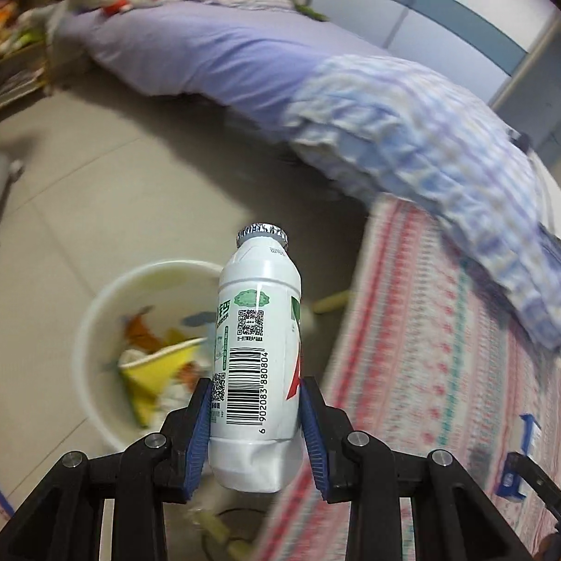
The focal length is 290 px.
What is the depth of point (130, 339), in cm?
30.1
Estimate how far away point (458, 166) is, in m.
0.31
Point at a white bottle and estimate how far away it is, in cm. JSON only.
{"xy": [255, 434], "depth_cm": 10.1}
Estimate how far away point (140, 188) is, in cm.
65.3
